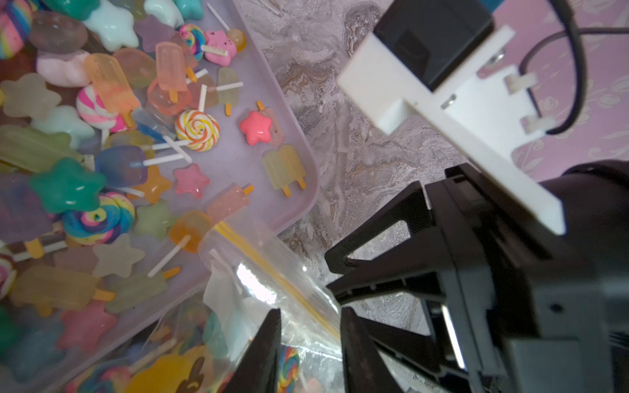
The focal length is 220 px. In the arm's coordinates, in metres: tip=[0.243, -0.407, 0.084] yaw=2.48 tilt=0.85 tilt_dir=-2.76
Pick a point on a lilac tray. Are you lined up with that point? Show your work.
Lilac tray: pixel (230, 164)
Where the gripper would land if lowered straight down: (263, 292)
Gap right in the image ~ -0.028 m
Gap up in the image ~ 0.083 m
Image right, in the arm's axes = (cos(yaw), sin(yaw)) = (cos(2.48), sin(2.48)) = (-0.789, 0.614)
Image up, in the arm's axes = (-sin(yaw), cos(yaw)) = (-0.614, -0.789)
Move = gap right * image right + gap up * image up = -0.028 * (-0.789, 0.614) + 0.083 * (-0.614, -0.789) = (-0.029, -0.083) m
New position = tip + move = (0.243, -0.407) + (-0.029, -0.083) = (0.214, -0.490) m
Distance to move = sqrt((-0.029)**2 + (-0.083)**2) = 0.088 m
Lined up (within 0.02 m)? 0.088 >= 0.02, so no
